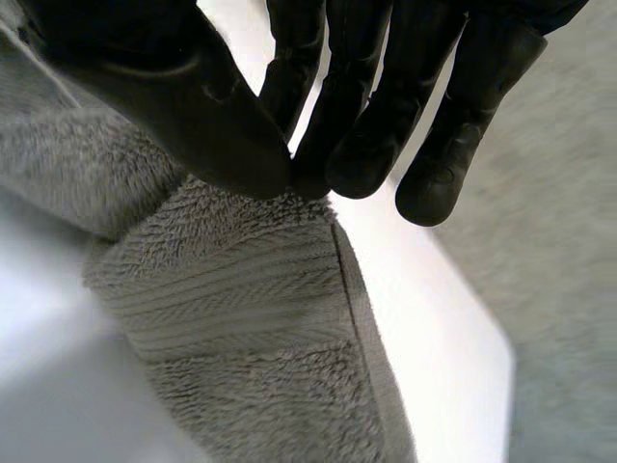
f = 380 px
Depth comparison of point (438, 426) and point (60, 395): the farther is point (438, 426).
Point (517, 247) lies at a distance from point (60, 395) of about 23.7 inches.
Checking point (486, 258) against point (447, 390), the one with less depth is point (447, 390).
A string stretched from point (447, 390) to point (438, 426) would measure 2.2 inches.
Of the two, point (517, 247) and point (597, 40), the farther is point (517, 247).
